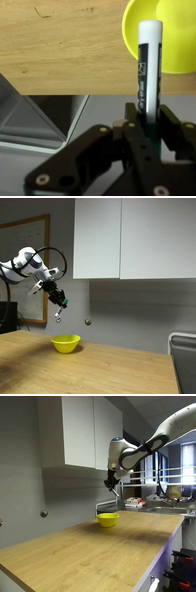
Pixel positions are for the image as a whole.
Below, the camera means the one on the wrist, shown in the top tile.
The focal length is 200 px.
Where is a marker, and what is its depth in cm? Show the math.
Pixel: (148, 71)
Endpoints: (148, 135), (150, 19)
Size in pixels = sqrt((150 - 148)^2 + (135 - 19)^2) = 116 px
Physical size ≈ 8.4 cm
Distance = focal length * physical size / size in pixels = 200 * 8.4 / 116 = 14.5 cm
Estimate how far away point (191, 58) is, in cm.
34.9
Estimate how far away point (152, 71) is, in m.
0.144
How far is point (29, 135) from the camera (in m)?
1.069
